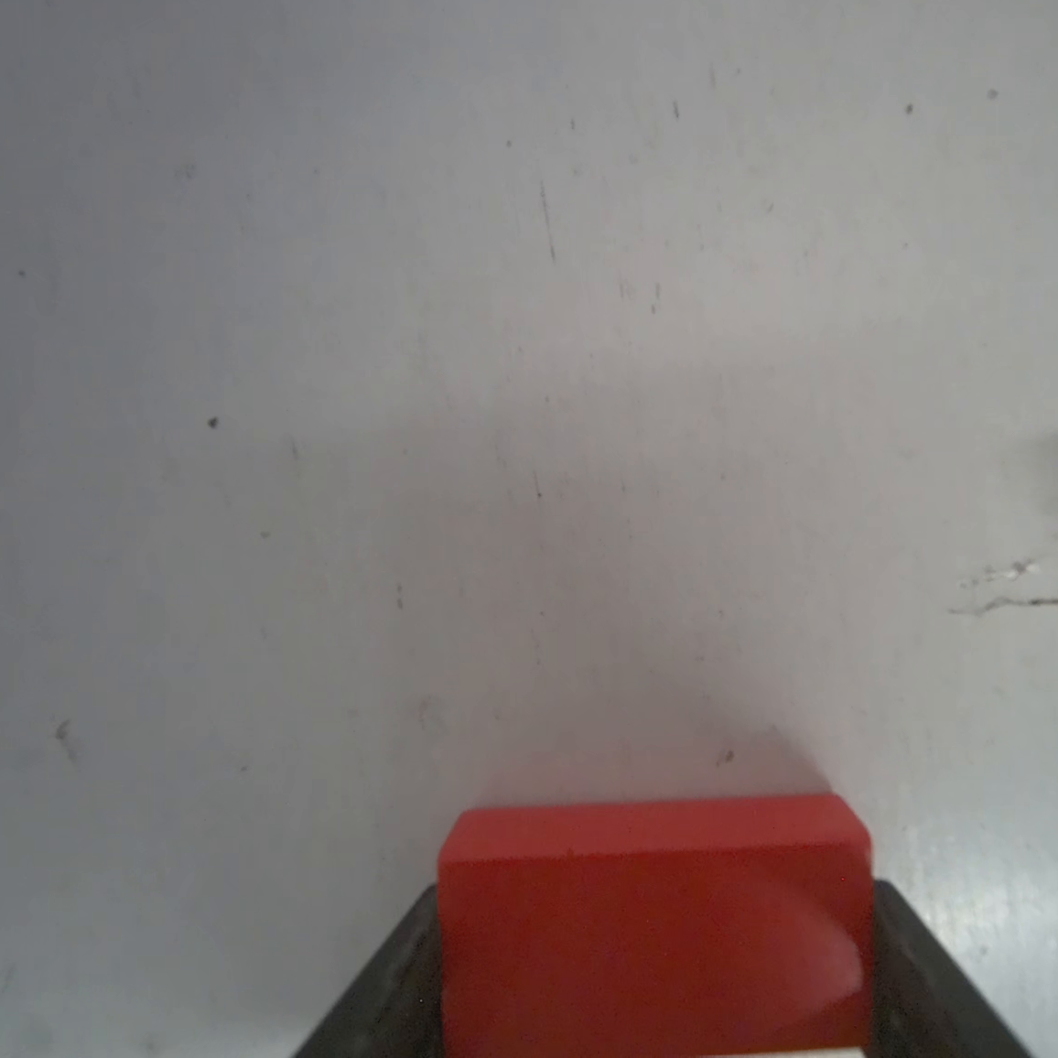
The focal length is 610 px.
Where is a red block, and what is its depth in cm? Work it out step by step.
Position in the image: (645, 930)
Edges: (442, 939), (870, 920)
Span in pixels = sqrt((870 - 442)**2 + (939 - 920)**2) = 428 px
Actual span ~ 5.6 cm
Depth = focal length * actual span / span in pixels = 610 * 5.6 / 428 = 8.0 cm
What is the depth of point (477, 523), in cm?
9.5
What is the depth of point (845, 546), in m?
0.10
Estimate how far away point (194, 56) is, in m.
0.09
